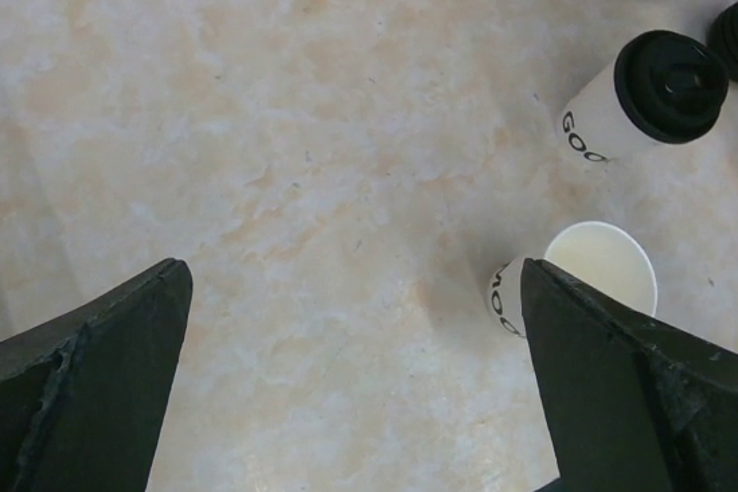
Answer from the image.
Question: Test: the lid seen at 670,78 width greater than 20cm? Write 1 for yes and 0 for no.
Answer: 0

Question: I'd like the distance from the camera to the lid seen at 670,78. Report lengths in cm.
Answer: 42.3

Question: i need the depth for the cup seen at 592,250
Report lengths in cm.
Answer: 42.1

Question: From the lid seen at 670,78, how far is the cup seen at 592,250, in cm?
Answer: 13.9

